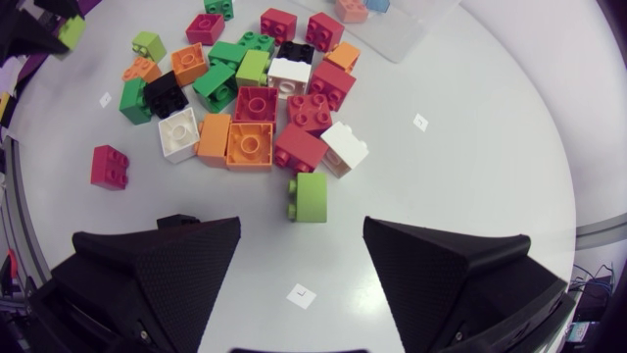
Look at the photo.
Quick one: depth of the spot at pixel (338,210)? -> 17 cm
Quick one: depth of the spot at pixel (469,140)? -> 21 cm
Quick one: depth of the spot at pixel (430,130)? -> 20 cm
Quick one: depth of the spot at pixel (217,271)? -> 8 cm
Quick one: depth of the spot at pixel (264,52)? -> 16 cm
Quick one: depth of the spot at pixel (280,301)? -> 14 cm
